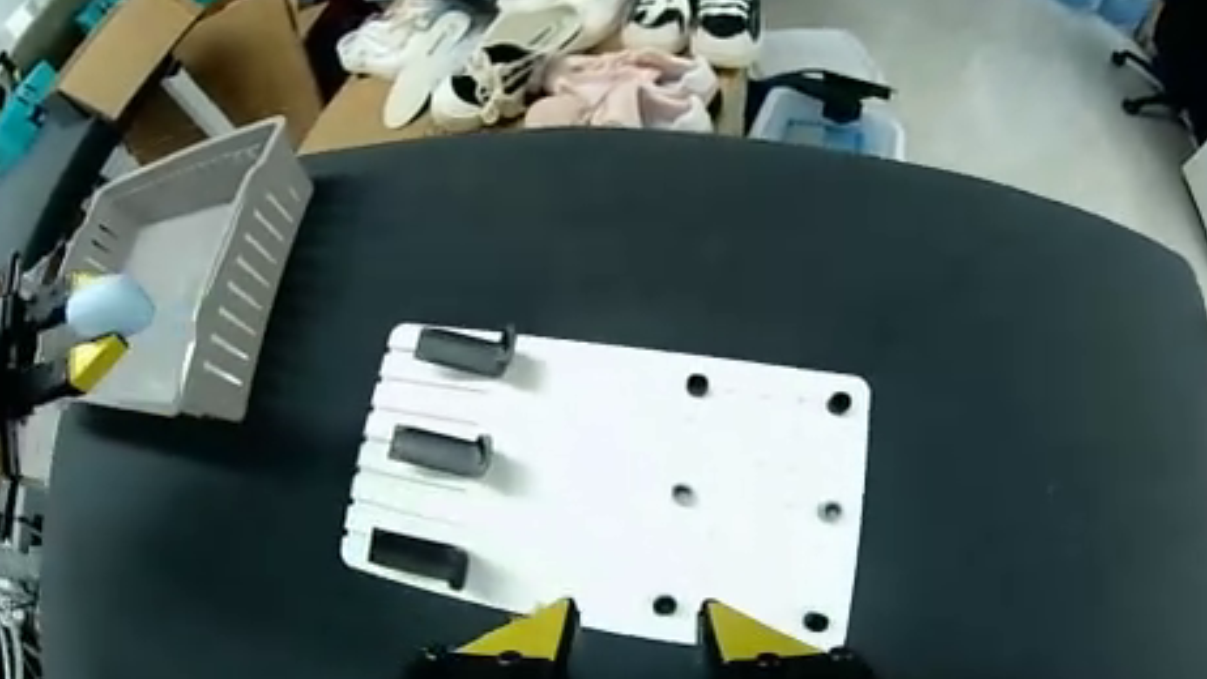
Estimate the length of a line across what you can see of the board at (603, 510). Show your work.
Actual size ≈ 16.0 cm
Edges: (589, 628), (625, 345)
Apparent size = sqrt((625 - 589)^2 + (628 - 345)^2) = 285 px
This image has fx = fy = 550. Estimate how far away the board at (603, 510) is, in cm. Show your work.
Distance from the camera = focal length * actual size / apparent size = 550 * 16.0 / 285 = 30.9 cm
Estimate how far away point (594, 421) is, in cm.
30.6
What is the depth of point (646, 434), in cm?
30.2
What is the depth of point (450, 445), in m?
0.283
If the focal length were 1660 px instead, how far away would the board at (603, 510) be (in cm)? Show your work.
Distance from the camera = focal length * actual size / apparent size = 1660 * 16.0 / 285 = 93.2 cm
